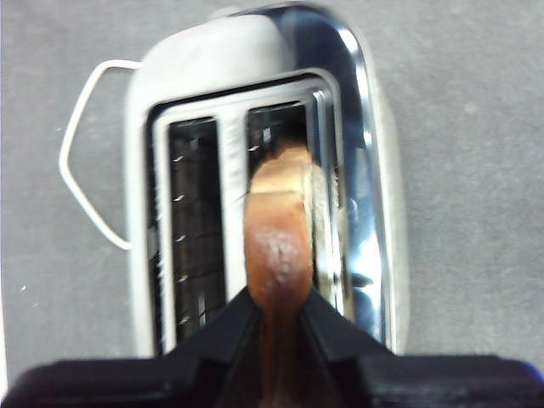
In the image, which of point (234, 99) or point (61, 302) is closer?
point (234, 99)

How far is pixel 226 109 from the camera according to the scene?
21.6 centimetres

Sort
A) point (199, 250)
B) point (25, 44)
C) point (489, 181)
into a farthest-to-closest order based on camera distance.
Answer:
1. point (25, 44)
2. point (489, 181)
3. point (199, 250)

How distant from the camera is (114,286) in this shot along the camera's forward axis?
47.7 centimetres

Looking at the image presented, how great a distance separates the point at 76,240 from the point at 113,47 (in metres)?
0.246

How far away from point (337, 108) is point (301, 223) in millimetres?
107

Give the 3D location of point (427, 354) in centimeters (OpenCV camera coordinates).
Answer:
(13.3, 13.4, 34.6)

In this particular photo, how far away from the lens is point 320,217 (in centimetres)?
19.2

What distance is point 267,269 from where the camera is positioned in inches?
3.84

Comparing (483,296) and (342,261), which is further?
(483,296)

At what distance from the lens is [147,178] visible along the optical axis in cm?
23.7

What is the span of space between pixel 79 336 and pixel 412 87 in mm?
490

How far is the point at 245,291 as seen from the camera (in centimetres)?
11.2

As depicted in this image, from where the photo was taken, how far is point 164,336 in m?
0.233

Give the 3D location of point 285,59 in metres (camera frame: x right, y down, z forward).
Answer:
(0.004, -0.075, 0.201)

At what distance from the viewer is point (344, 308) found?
18.9 cm

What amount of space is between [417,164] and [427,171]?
0.033 feet

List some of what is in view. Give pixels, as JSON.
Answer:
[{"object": "white power cord", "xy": [65, 161]}]
